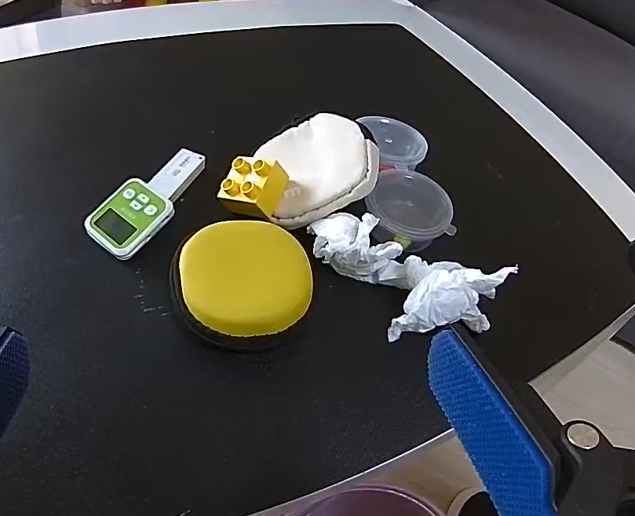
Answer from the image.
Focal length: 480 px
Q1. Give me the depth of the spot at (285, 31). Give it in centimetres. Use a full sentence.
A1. The spot at (285, 31) sits 49.9 centimetres from the camera.

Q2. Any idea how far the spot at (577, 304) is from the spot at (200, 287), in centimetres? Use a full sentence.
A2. The distance of the spot at (577, 304) from the spot at (200, 287) is about 26.1 centimetres.

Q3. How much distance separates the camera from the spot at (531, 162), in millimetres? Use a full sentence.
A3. The estimated depth of the spot at (531, 162) from the camera is 417 millimetres.

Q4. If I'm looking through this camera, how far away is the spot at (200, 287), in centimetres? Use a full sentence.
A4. Along the camera's viewing axis, the spot at (200, 287) is 23.3 centimetres out.

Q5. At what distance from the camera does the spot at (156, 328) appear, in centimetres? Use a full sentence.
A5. The spot at (156, 328) sits 24.3 centimetres from the camera.

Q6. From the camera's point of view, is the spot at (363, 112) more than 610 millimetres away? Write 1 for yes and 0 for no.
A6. 0

